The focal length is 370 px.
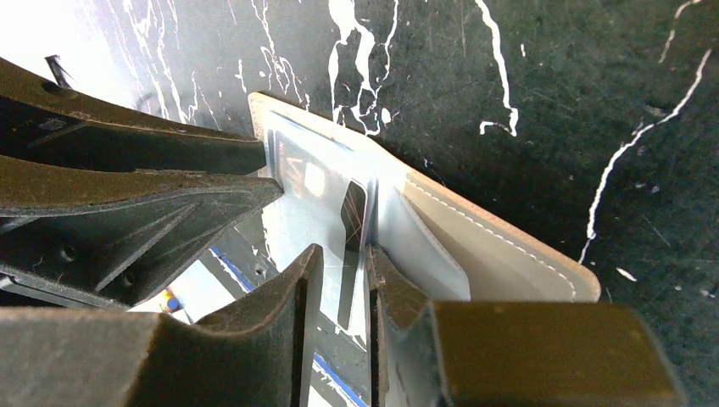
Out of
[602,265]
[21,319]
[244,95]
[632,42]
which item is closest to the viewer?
[21,319]

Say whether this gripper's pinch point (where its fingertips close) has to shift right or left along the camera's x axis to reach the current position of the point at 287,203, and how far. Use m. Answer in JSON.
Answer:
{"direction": "left", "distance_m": 0.028}

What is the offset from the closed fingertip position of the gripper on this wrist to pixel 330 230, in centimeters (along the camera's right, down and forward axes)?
(-0.5, -0.8, 1.0)

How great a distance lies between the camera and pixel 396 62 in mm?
109

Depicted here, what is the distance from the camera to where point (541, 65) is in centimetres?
8.1

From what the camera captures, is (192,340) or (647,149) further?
(647,149)

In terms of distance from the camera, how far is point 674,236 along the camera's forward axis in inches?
3.05

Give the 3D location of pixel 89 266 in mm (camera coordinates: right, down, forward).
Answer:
(-101, 22, 136)

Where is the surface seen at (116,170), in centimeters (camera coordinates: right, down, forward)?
(-9.7, -1.5, 14.6)

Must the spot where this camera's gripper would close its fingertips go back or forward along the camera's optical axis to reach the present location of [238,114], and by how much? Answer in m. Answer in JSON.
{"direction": "forward", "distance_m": 0.046}

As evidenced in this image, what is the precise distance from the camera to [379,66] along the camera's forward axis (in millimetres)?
114

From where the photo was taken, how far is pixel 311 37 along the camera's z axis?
13.0cm

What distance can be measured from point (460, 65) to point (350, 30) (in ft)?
0.133

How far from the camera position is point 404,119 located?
11.6cm

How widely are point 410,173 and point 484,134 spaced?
28 mm

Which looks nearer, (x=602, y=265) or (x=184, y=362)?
(x=184, y=362)

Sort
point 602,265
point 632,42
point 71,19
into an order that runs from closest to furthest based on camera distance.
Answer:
1. point 632,42
2. point 602,265
3. point 71,19

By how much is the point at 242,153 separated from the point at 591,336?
0.159 meters

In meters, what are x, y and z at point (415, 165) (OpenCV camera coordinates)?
(0.018, -0.014, 0.121)

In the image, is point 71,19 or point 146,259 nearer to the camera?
point 146,259

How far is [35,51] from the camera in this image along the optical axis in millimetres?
530

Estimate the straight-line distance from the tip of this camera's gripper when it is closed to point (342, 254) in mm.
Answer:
9

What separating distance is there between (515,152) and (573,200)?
0.060ft

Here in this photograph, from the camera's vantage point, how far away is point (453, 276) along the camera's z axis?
0.115 metres

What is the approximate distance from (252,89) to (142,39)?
137 mm

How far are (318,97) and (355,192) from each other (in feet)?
0.130

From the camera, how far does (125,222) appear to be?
134mm
